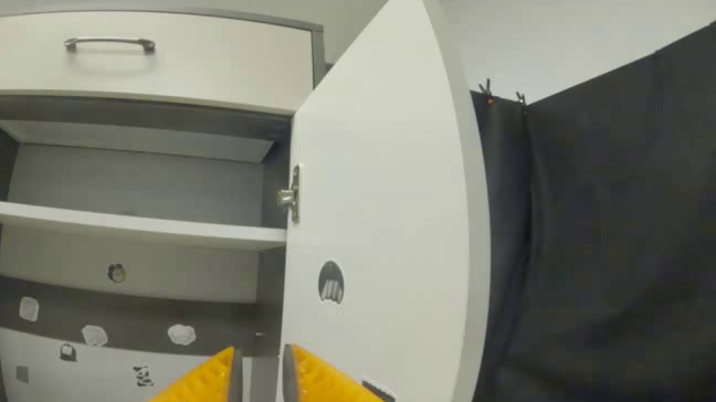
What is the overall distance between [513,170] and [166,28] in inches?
34.69

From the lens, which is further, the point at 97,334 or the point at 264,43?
the point at 97,334

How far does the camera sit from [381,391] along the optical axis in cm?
16.3

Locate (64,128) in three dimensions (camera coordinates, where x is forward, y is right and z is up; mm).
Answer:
(370, -415, 125)

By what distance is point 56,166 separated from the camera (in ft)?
1.440

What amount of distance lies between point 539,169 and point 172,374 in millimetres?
1036

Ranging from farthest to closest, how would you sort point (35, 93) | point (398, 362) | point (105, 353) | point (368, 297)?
point (105, 353), point (35, 93), point (368, 297), point (398, 362)

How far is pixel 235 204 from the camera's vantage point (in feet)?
1.897

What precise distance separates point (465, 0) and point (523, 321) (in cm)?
149.1

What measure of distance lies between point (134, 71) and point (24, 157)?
36.4cm

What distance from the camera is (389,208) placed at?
191 millimetres

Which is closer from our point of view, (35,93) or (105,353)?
(35,93)

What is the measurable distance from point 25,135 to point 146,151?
0.224 meters

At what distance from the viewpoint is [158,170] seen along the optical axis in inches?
20.77

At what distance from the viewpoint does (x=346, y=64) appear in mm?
253

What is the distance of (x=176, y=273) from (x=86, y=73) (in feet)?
1.331

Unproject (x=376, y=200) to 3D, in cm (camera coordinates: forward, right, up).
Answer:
(20.4, 1.1, 0.0)

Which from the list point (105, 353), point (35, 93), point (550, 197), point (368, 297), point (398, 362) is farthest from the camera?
point (550, 197)

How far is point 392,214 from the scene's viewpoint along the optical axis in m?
0.187

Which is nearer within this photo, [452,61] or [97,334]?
[452,61]

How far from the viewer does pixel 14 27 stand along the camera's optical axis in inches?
8.97

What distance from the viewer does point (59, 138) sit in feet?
1.346

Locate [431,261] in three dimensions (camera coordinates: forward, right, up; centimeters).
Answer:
(15.5, 3.4, -3.0)
